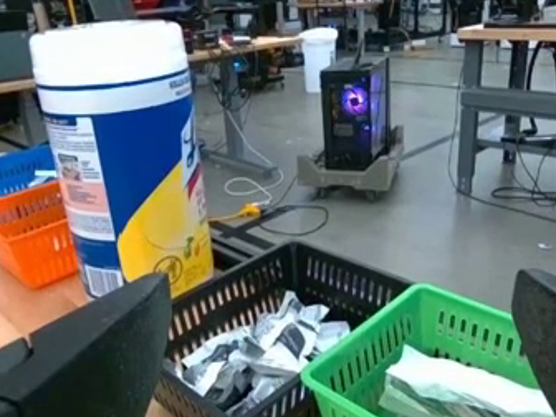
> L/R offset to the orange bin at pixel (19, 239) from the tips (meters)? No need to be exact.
0.23 left
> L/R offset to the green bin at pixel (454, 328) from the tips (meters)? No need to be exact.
0.09 right
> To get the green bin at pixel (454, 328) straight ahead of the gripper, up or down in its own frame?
down
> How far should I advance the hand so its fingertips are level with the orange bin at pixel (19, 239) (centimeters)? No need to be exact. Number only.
30
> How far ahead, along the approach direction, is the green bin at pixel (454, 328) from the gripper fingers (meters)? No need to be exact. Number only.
0.17
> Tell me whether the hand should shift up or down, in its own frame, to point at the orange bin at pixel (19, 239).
down
